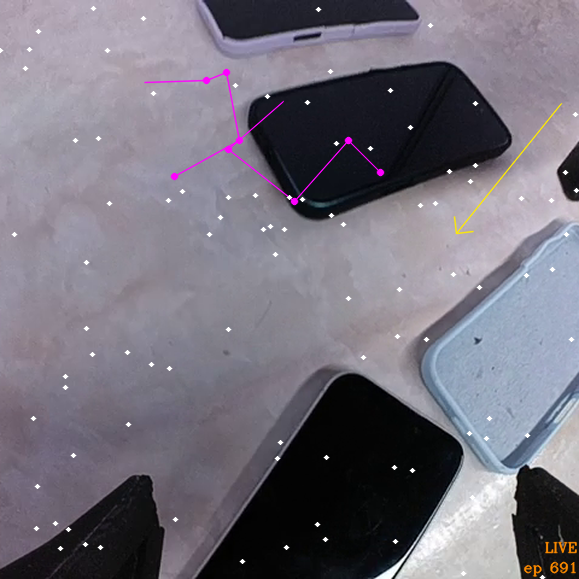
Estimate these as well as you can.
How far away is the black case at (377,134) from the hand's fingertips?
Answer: 18.0cm from the fingertips.
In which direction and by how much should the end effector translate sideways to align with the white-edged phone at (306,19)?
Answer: It comes to 1.5cm left.
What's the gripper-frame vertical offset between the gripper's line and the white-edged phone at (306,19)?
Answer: Target offset 13.9cm up.
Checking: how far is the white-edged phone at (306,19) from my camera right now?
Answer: It's about 23.2cm away.
